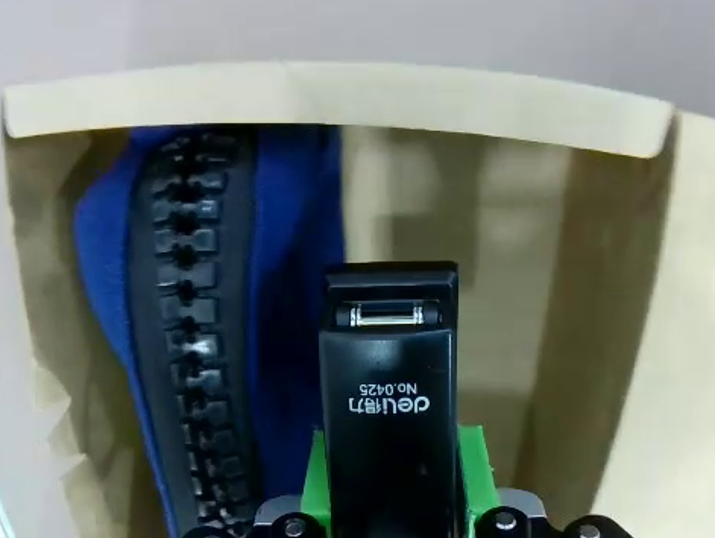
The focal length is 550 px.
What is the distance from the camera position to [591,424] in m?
0.163

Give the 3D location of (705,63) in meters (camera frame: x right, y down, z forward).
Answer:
(0.140, -0.087, 0.182)

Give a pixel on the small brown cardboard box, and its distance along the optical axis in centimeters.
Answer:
[333, 101], 12.1 centimeters

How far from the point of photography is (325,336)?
0.101m

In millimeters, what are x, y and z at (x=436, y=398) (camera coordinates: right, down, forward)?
(15, 24, 101)

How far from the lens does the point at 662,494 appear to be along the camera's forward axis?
149 millimetres

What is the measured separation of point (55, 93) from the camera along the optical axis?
0.410ft

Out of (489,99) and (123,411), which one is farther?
(123,411)

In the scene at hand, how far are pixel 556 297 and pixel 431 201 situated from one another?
0.064 metres

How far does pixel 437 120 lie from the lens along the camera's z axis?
0.396 feet

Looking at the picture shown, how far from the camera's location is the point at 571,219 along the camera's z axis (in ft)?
0.654

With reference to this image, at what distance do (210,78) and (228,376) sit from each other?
0.230 feet

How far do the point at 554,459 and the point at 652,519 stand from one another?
0.161 ft

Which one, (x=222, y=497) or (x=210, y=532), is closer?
(x=210, y=532)

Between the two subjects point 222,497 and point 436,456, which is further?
point 222,497

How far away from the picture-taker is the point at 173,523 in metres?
0.139

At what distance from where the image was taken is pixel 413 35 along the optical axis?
19.3 centimetres

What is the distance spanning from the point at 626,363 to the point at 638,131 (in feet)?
0.213
